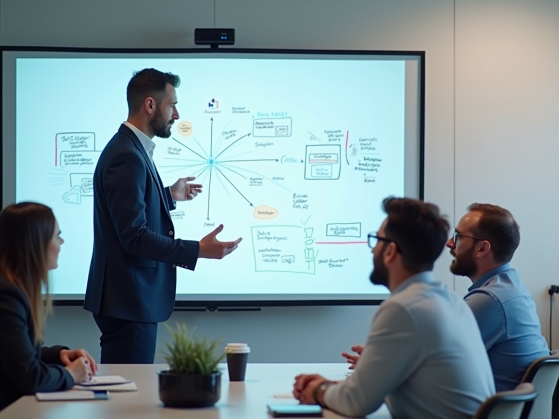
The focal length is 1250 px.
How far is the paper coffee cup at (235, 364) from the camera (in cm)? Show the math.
Opposite edges: (237, 342), (237, 381)
True size ≈ 10.8 cm
Apparent size = 381 − 342 = 39 px
Distance = focal length × true size / apparent size = 1250 × 10.8 / 39 = 346.2 cm
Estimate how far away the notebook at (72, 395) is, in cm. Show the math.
Opposite edges: (35, 396), (107, 394)
True size ≈ 18.7 cm
Apparent size = √((107 − 35)² + (396 − 394)²) = 72 px
Distance = focal length × true size / apparent size = 1250 × 18.7 / 72 = 324.7 cm
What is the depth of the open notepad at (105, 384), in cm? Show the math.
Opposite edges: (72, 387), (137, 387)
True size ≈ 17.4 cm
Apparent size = 137 − 72 = 65 px
Distance = focal length × true size / apparent size = 1250 × 17.4 / 65 = 334.6 cm
